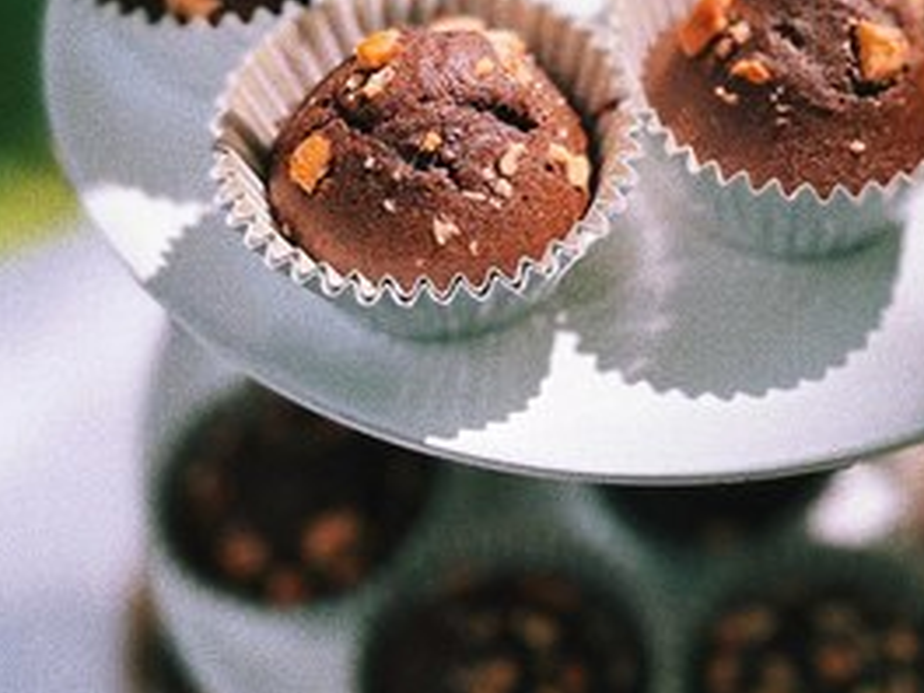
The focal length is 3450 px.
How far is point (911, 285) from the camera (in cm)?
58.9
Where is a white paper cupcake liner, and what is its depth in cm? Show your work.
Pixel: (327, 50)
Edges: (215, 145), (635, 141)
Apparent span = sqrt((635 - 215)**2 + (145 - 141)**2) = 420 px
True span ~ 7.2 cm
Distance from the camera = focal length * true span / apparent span = 3450 * 7.2 / 420 = 59.1 cm
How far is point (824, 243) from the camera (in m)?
0.59
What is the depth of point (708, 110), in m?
0.59
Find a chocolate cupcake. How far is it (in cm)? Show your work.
Pixel: (425, 152)
Edges: (215, 162), (635, 138)
Apparent span = sqrt((635 - 215)**2 + (162 - 138)**2) = 421 px
True span ~ 7.0 cm
Distance from the camera = focal length * true span / apparent span = 3450 * 7.0 / 421 = 57.4 cm
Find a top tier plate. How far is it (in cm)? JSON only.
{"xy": [677, 288], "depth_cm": 58.6}
